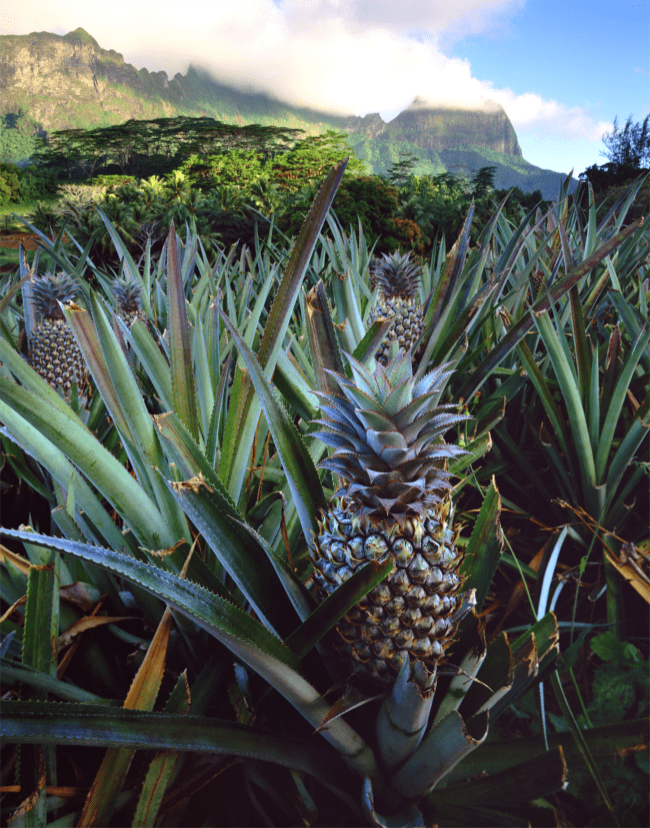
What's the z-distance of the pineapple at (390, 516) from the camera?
18.0 inches
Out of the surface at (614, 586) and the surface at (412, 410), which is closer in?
the surface at (412, 410)
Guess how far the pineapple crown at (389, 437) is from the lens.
17.6 inches
